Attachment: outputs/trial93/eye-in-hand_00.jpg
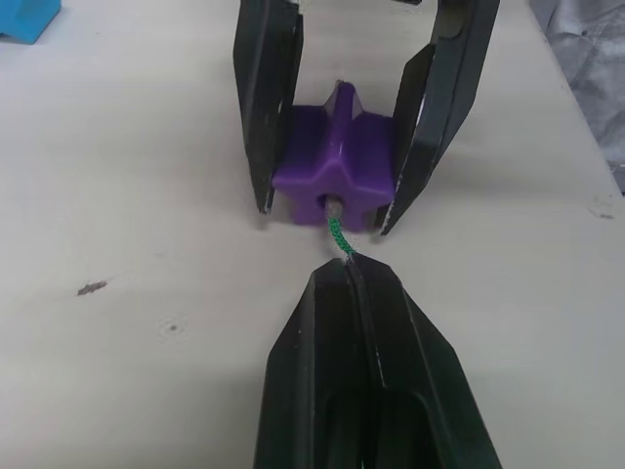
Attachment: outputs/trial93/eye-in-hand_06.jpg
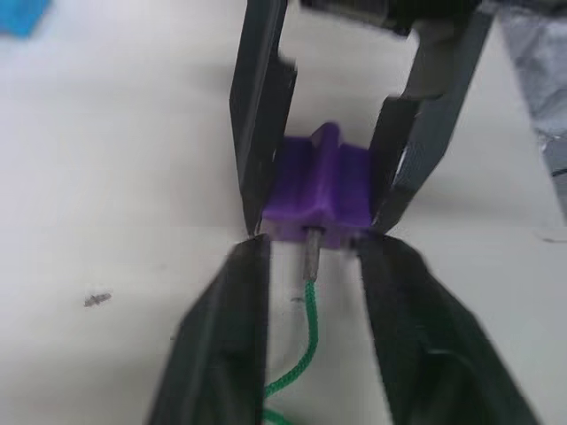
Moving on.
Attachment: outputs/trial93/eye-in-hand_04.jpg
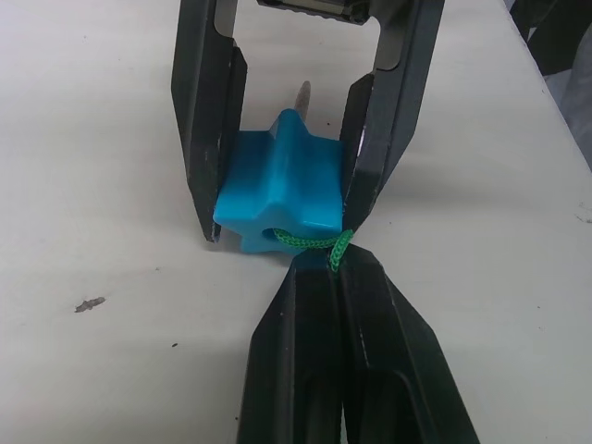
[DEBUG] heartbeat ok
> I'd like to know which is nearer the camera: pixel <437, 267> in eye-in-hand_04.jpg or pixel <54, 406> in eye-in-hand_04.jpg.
pixel <54, 406> in eye-in-hand_04.jpg
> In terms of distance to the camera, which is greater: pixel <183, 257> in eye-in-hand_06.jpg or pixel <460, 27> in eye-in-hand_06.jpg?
pixel <183, 257> in eye-in-hand_06.jpg
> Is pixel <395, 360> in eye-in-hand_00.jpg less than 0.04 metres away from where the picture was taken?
no
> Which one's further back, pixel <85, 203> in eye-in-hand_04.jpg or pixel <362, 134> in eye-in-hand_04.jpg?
pixel <85, 203> in eye-in-hand_04.jpg
